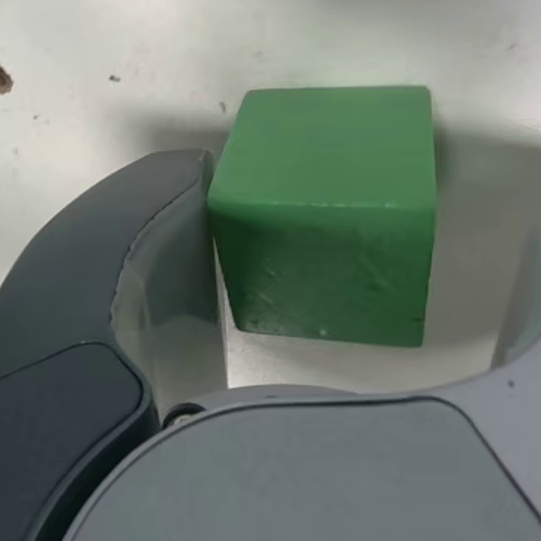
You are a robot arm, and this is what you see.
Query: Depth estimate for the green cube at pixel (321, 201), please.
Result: 3.9 inches.
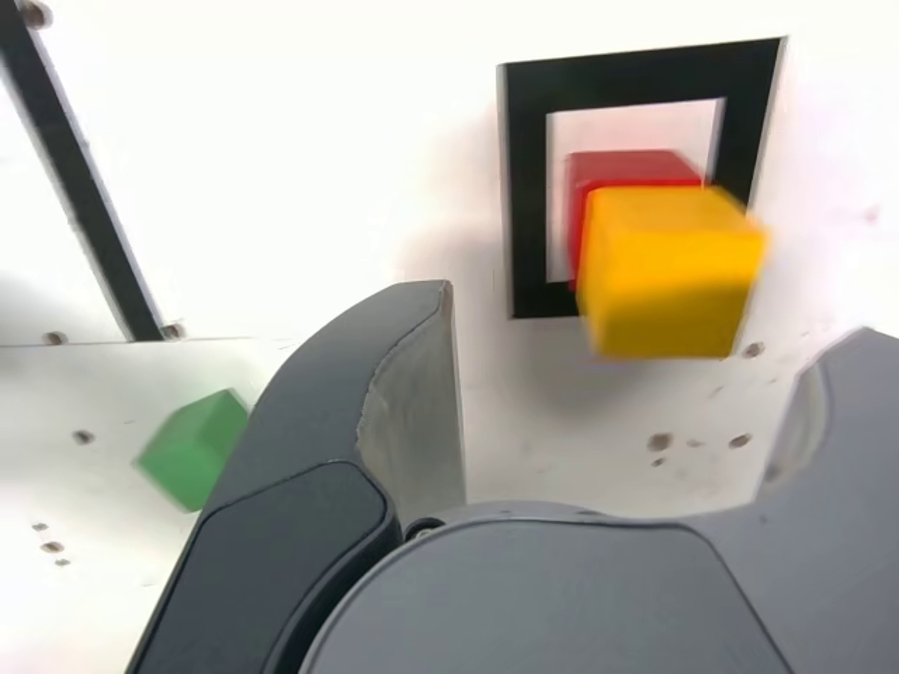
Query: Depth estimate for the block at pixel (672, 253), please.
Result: 5.7 inches.
